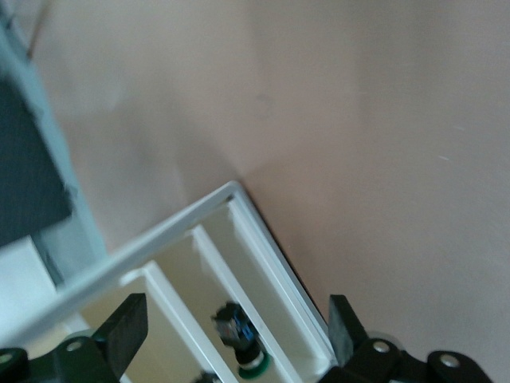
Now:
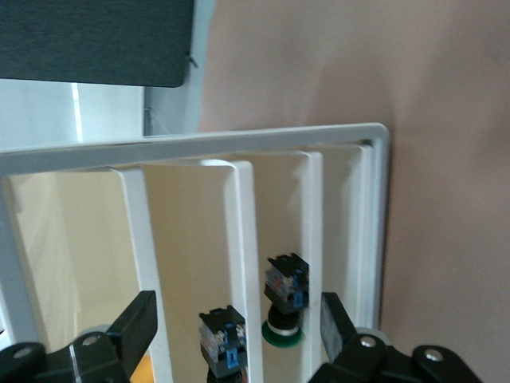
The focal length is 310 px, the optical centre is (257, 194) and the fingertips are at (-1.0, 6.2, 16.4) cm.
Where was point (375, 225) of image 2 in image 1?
[270, 247]
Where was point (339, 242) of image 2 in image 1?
[255, 273]
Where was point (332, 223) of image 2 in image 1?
[242, 262]
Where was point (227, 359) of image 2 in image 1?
out of view
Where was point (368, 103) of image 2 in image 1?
[218, 170]
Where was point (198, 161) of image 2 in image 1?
[117, 285]
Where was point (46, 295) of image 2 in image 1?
out of view
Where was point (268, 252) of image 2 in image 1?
[208, 314]
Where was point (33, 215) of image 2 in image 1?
out of view
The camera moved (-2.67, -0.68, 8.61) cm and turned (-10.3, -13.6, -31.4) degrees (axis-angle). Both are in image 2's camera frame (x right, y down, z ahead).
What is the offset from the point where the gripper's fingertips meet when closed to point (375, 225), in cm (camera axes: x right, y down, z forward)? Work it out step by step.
In image 1: (270, 247)
Lens distortion: small
Corrected for the turn = (270, 247) rotated by (10.3, 13.6, 31.4) degrees = (326, 213)
Shift in x = 326 - 375 = -49 px
Pixels from centre = 326 - 257 = 69 px
Depth = (focal length * move right - pixels from centre * move ahead) / shift = (310 * (-2.67) - 69 * 8.61) / (-49) = (-827.7 - 594.09) / (-49) = -1421.79 / (-49) = 29.0 cm
Right of the camera = (x - centre x) * depth / focal length = (375 - 257) * 29.0 / 310 = 11.0 cm
Down from the camera = (y - centre y) * depth / focal length = (225 - 194) * 29.0 / 310 = 2.9 cm
From the fingertips = (right, down, depth) - fingertips = (11.0, 2.9, 29.0) - (-1.0, 6.2, 16.4) = (12.0, -3.3, 12.6) cm
Between the fingers? no
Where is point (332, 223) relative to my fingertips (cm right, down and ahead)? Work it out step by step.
In image 1: (242, 262)
Lens distortion: small
Corrected for the turn = (242, 262) rotated by (10.3, 13.6, 31.4) degrees = (294, 210)
Shift in x = 294 - 332 = -38 px
Pixels from centre = 294 - 257 = 37 px
Depth = (focal length * move right - pixels from centre * move ahead) / shift = (310 * (-2.67) - 37 * 8.61) / (-38) = (-827.7 - 318.57) / (-38) = -1146.27 / (-38) = 30.2 cm
Right of the camera = (x - centre x) * depth / focal length = (332 - 257) * 30.2 / 310 = 7.3 cm
Down from the camera = (y - centre y) * depth / focal length = (223 - 194) * 30.2 / 310 = 2.8 cm
From the fingertips = (right, down, depth) - fingertips = (7.3, 2.8, 30.2) - (-1.0, 6.2, 16.4) = (8.3, -3.4, 13.8) cm
Between the fingers? no
